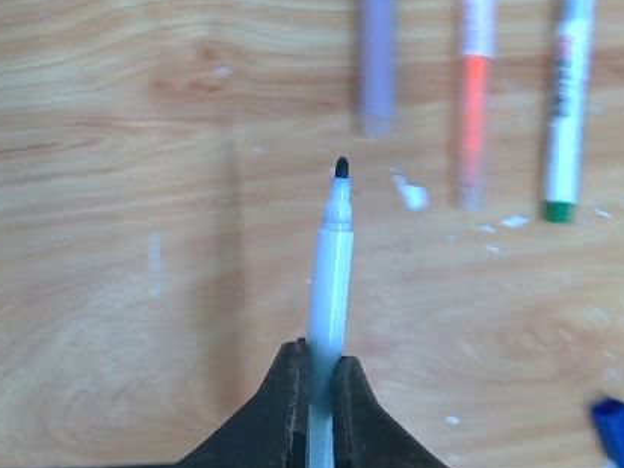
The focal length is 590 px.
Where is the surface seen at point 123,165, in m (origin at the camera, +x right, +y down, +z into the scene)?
(-0.062, -0.022, 0.198)

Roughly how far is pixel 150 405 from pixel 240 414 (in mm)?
113

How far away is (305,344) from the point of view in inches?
5.56

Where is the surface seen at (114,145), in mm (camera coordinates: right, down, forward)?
(-65, -29, 198)

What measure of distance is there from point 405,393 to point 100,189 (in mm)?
129

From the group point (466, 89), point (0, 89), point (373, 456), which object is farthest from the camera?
point (466, 89)

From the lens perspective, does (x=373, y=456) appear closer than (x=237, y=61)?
Yes

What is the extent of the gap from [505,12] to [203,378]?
172mm

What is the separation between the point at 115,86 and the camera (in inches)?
7.81

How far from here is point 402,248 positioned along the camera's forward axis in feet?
0.70

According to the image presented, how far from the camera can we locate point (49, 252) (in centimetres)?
19.4

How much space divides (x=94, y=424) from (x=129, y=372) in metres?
0.02

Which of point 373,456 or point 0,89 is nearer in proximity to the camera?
point 373,456

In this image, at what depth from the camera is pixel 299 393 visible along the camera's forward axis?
108 mm

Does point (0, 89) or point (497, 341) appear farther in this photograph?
point (497, 341)

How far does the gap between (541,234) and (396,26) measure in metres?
0.09

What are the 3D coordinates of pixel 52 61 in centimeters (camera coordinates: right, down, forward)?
(-8.3, -5.5, 19.5)

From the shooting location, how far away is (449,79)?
0.22 metres

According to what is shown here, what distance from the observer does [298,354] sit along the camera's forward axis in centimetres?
13.4

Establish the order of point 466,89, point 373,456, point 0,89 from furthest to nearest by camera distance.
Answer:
point 466,89, point 0,89, point 373,456

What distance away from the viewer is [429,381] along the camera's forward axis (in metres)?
0.22

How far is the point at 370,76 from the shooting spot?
0.20 metres

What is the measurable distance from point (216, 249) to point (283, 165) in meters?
0.04
